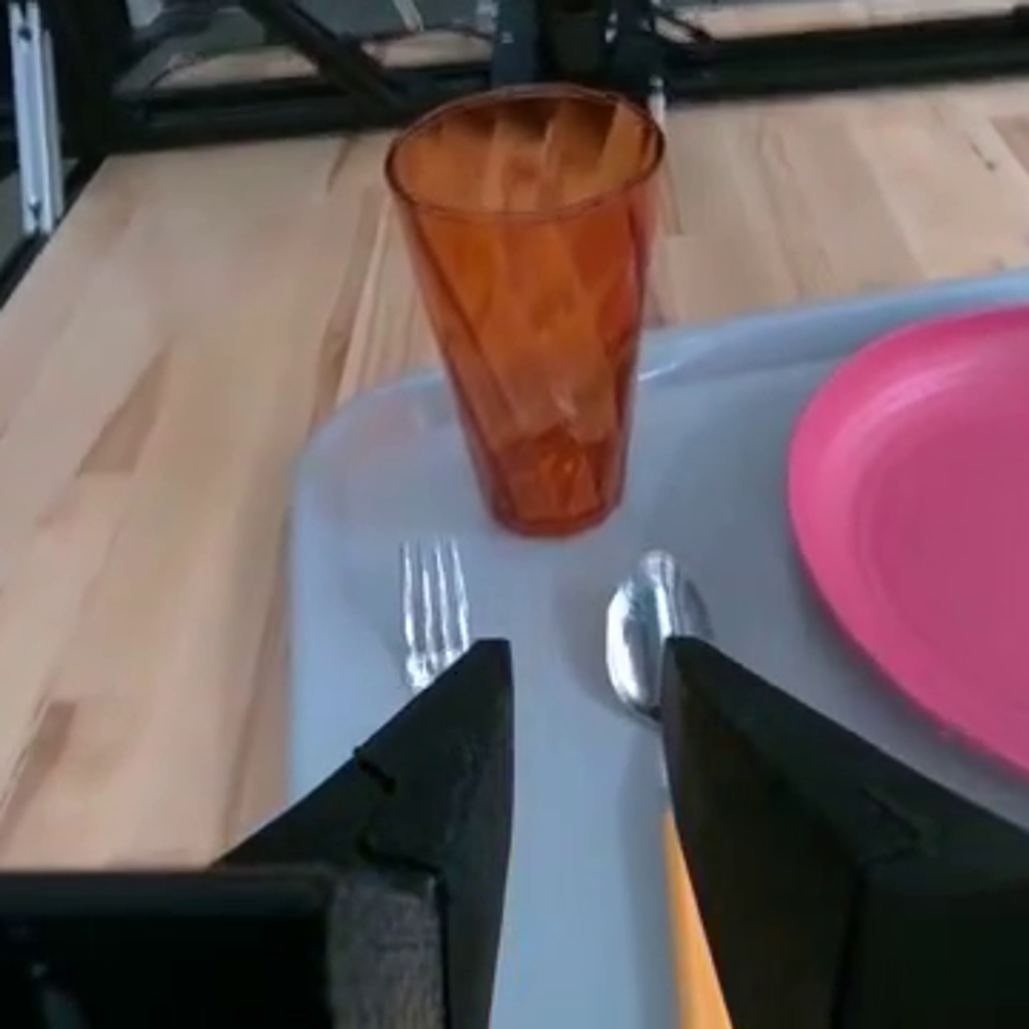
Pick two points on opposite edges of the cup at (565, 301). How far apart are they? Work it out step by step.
Real size ≈ 16.6 cm
Endpoints: (505, 90), (622, 496)
Size in pixels = √((622 - 505)² + (496 - 90)²) = 423 px
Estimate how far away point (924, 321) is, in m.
0.414
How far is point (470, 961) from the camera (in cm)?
7.0
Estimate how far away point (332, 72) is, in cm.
66.6
